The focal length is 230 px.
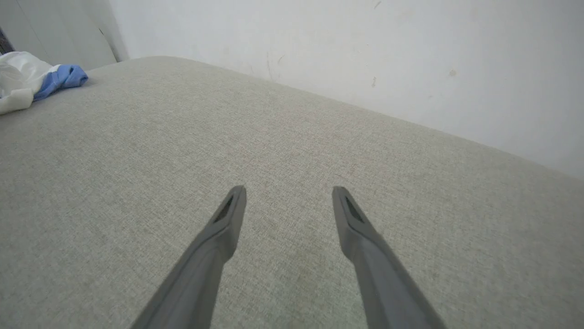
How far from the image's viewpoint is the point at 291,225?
0.156 metres

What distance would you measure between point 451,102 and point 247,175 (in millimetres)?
405

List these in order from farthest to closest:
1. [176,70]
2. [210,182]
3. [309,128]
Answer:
[176,70] > [309,128] > [210,182]

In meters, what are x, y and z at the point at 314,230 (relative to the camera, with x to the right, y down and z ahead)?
(0.017, 0.046, 0.155)

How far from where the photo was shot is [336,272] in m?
0.134

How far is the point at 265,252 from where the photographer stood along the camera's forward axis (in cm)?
14.1

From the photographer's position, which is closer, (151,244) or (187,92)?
(151,244)

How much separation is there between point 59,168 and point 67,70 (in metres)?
0.255

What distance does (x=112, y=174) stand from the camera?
18.7 centimetres

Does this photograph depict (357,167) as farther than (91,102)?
No

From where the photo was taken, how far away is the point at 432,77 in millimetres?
394

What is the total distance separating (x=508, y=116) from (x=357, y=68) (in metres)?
0.272

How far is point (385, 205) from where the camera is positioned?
175 mm

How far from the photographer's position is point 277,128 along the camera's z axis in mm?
254

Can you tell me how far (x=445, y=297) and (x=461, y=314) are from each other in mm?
10

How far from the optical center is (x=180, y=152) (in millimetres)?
210

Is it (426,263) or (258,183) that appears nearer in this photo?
(426,263)

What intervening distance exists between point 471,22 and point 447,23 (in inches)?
1.22

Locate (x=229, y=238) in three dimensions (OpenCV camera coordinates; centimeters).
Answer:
(-2.3, 2.8, 8.5)

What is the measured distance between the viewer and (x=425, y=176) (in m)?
0.207

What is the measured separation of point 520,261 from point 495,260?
0.78 inches

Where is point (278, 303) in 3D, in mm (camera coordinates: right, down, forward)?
(-6, 75, 121)

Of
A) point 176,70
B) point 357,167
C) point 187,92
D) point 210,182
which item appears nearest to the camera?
point 210,182
